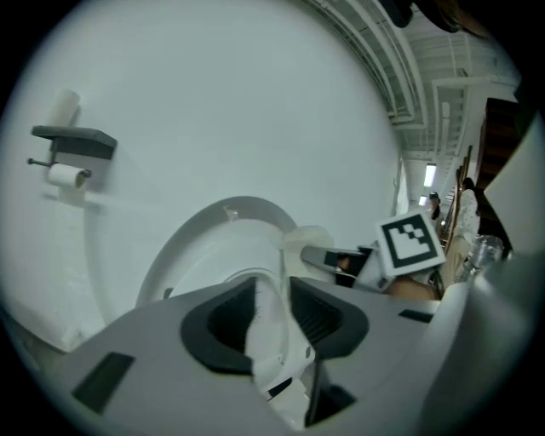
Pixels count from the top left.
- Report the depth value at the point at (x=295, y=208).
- 18.4 in.
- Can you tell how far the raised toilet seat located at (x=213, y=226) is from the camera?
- 7.8 in.
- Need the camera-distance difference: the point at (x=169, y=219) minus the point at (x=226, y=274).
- 2.1 in.
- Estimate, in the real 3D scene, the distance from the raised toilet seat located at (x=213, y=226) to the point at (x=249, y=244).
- 3.1 in.
